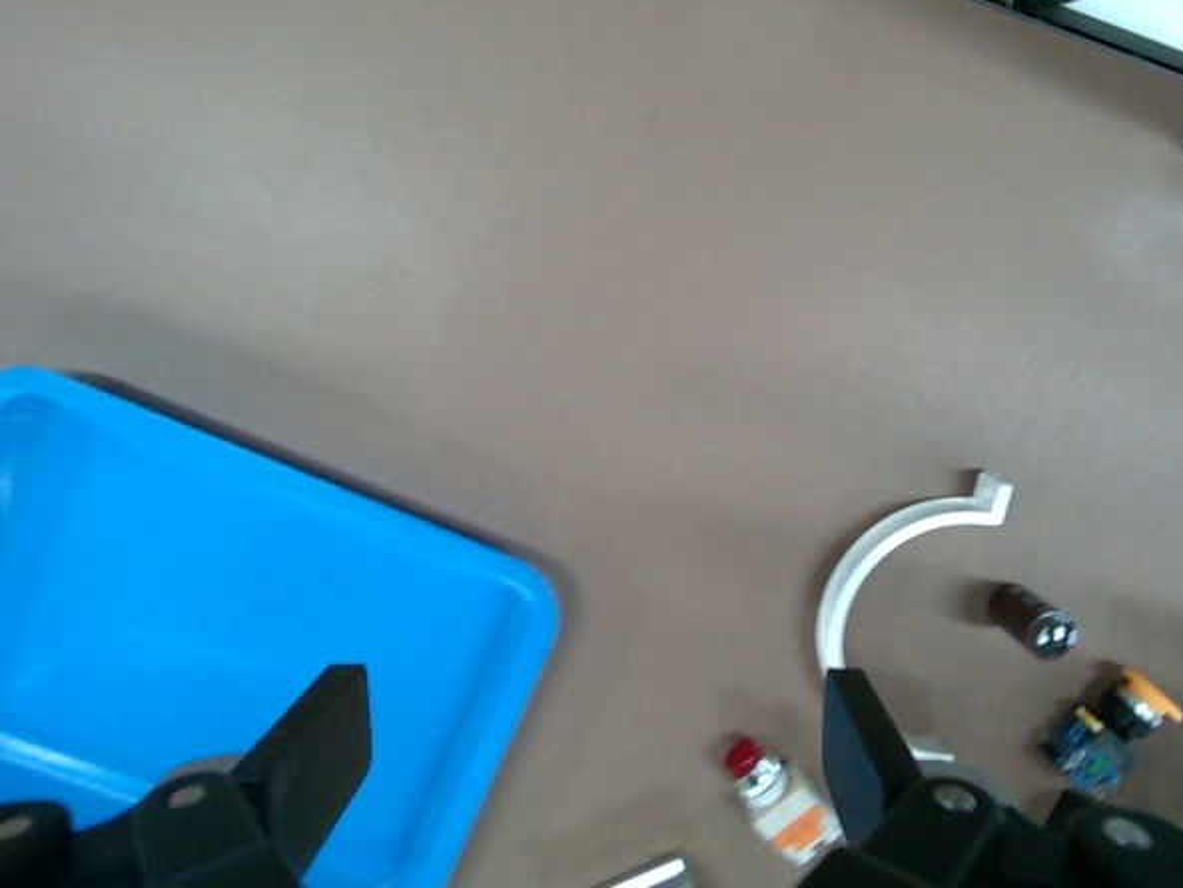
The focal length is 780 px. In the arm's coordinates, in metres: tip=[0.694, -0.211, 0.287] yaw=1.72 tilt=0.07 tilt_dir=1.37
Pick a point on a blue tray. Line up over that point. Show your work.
Blue tray: pixel (188, 577)
Where the gripper would land: (593, 469)
Offset right in the picture ~ -0.236 m
Offset up in the picture ~ -0.057 m
Picture right, in the arm's axes = (cos(yaw), sin(yaw)) = (cos(1.72), sin(1.72)) = (-0.149, 0.989)
Picture up, in the arm's axes = (-sin(yaw), cos(yaw)) = (-0.989, -0.149)
Move = offset right * picture right + offset up * picture up = -0.236 * (-0.149, 0.989) + (-0.057) * (-0.989, -0.149) = (0.092, -0.225) m
Goal = tip + move = (0.694, -0.211) + (0.092, -0.225) = (0.786, -0.436) m
Distance to move = sqrt(0.092**2 + (-0.225)**2) = 0.243 m
Lined up to begin with (within 0.02 m)? 0.243 >= 0.02, so no
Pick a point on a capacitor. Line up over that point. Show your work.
Capacitor: pixel (1022, 613)
Where the gripper would land: (593, 469)
Offset right in the picture ~ 0.245 m
Offset up in the picture ~ -0.086 m
Picture right, in the arm's axes = (cos(yaw), sin(yaw)) = (cos(1.72), sin(1.72)) = (-0.149, 0.989)
Picture up, in the arm's axes = (-sin(yaw), cos(yaw)) = (-0.989, -0.149)
Move = offset right * picture right + offset up * picture up = 0.245 * (-0.149, 0.989) + (-0.086) * (-0.989, -0.149) = (0.049, 0.255) m
Goal = tip + move = (0.694, -0.211) + (0.049, 0.255) = (0.743, 0.044) m
Distance to move = sqrt(0.049**2 + 0.255**2) = 0.260 m
Lined up to begin with (within 0.02 m)? 0.260 >= 0.02, so no
